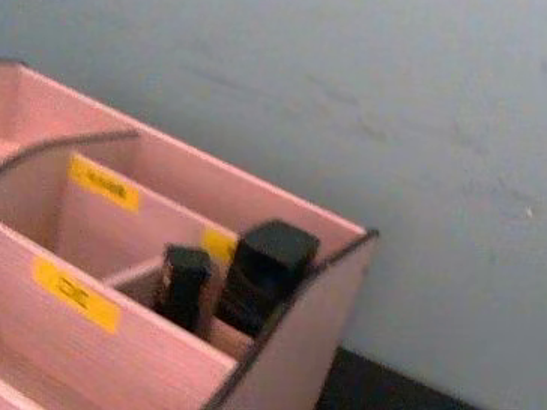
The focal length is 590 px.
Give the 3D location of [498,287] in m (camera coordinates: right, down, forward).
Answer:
(0.161, 0.059, 0.405)

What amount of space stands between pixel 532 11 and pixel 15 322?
13.24 inches

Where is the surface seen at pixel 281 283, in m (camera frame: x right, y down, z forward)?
(0.004, 0.033, 0.252)

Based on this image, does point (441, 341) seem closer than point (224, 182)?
No

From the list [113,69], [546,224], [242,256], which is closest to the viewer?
[242,256]

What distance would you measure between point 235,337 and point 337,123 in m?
0.21

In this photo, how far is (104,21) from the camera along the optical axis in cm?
47.6

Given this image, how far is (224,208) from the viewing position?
14.23 inches

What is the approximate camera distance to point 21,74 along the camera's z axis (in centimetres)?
42.7

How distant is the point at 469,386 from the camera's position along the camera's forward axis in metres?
0.43

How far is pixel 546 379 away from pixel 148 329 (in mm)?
306

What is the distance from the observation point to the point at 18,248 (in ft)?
0.93

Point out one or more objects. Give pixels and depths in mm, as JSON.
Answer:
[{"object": "box", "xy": [26, 317], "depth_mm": 292}]

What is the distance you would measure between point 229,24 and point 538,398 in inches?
14.04

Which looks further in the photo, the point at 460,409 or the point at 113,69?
the point at 113,69

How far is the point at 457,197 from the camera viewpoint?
40.1cm

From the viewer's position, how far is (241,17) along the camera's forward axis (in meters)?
0.43

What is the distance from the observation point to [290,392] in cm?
29.9
